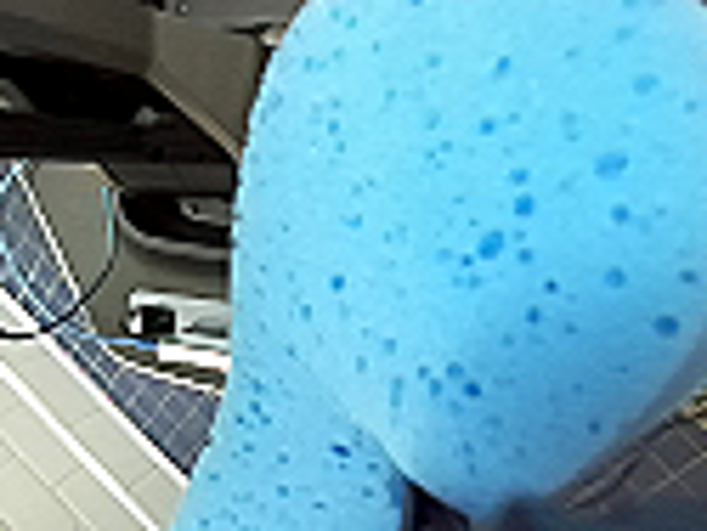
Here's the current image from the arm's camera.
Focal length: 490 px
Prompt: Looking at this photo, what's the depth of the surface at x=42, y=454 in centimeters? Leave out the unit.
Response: 82.9

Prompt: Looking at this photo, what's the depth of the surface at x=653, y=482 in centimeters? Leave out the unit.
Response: 71.9

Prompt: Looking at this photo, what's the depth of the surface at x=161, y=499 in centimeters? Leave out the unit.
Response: 89.1

